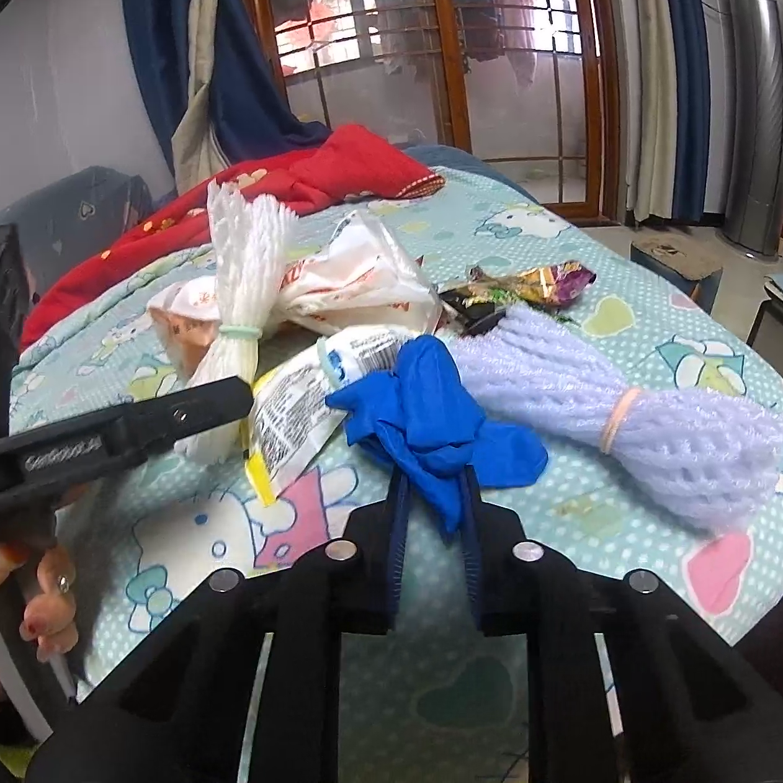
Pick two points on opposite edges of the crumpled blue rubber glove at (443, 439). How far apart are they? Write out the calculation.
Physical span ≈ 6.3 cm
Endpoints: (373, 371), (493, 488)
Span in pixels = √((493 - 373)² + (488 - 371)²) = 168 px
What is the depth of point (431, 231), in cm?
36.4
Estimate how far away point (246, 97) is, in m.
1.007
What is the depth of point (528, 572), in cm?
7.2
